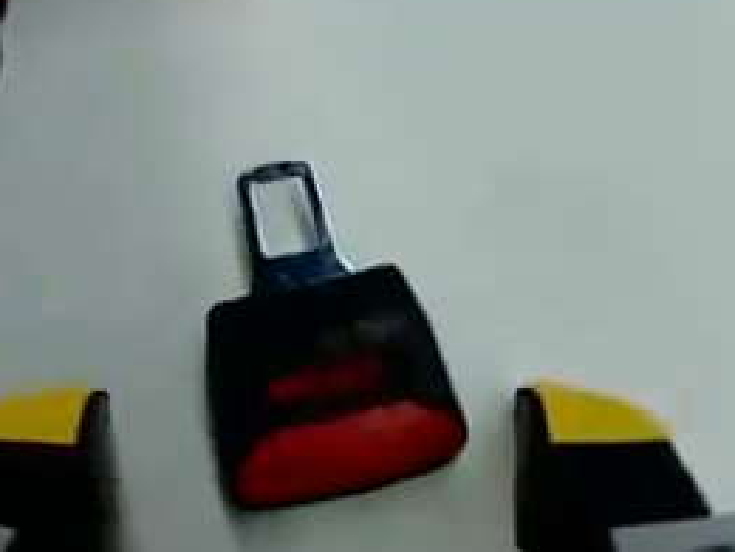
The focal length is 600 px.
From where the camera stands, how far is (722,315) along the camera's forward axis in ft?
0.486

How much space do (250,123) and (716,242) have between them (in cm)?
15.1

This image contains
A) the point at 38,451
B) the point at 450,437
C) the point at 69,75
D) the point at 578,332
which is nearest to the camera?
the point at 38,451

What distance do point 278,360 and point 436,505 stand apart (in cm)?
5.1

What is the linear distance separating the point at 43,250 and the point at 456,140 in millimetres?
129

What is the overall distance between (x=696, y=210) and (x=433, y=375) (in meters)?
0.107

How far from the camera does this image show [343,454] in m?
0.111

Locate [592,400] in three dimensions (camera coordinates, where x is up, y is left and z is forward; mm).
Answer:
(-26, -44, 110)

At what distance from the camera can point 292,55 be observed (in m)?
0.197

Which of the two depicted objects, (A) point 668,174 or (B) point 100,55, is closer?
(A) point 668,174

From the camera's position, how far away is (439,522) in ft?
0.418

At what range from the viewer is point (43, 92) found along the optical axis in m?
0.189

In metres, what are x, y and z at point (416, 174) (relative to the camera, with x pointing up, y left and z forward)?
(0.029, -0.015, 0.172)

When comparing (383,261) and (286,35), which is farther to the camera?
(286,35)

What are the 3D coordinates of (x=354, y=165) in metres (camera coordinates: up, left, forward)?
(0.032, 0.004, 0.174)

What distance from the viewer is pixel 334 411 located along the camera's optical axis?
11.1 centimetres

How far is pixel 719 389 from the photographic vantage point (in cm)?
13.8

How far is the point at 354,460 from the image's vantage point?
0.367 feet

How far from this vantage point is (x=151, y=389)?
0.141 meters

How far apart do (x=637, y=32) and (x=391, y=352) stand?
170 mm

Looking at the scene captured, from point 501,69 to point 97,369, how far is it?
0.158 metres

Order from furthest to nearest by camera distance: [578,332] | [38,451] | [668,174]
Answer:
[668,174]
[578,332]
[38,451]
